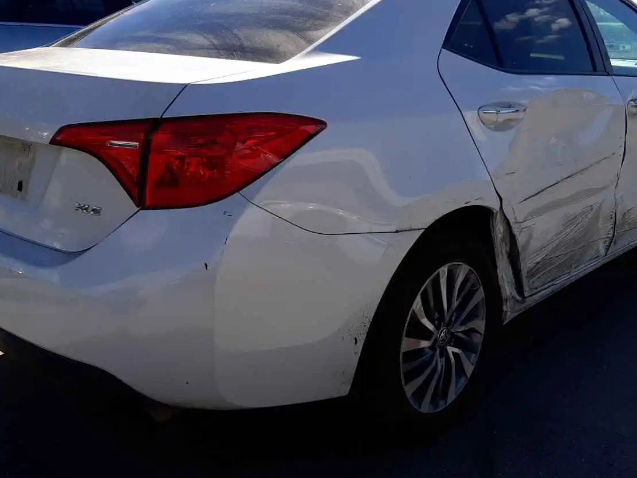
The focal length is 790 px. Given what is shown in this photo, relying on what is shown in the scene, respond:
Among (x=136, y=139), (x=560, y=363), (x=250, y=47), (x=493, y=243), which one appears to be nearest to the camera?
(x=136, y=139)

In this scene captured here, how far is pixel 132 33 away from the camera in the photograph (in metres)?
2.84

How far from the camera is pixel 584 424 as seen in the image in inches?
116

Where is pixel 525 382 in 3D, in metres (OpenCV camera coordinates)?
(0.85, 0.59, 3.26)

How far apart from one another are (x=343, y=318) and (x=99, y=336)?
0.67 m

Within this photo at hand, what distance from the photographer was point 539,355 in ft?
11.5

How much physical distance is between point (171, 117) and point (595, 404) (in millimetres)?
2056

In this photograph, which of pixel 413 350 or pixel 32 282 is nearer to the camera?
pixel 32 282

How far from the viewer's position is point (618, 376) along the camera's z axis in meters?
3.34

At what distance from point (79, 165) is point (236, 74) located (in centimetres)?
50

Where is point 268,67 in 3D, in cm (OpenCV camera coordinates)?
(-14, -49, 224)

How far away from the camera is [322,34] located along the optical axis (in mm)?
2442

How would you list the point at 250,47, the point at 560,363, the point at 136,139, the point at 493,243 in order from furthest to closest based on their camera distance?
1. the point at 560,363
2. the point at 493,243
3. the point at 250,47
4. the point at 136,139

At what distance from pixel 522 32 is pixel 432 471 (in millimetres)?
1697

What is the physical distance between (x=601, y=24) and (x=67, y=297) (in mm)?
2755

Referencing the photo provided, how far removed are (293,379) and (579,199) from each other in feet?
5.36

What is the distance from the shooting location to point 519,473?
2.65 meters

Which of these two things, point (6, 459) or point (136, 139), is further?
point (6, 459)

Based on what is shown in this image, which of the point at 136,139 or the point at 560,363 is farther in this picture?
the point at 560,363

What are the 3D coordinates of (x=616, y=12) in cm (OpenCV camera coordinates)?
(148, -113, 386)

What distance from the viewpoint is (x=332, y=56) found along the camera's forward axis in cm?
233

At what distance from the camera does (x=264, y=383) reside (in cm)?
221

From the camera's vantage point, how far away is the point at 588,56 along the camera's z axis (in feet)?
11.2
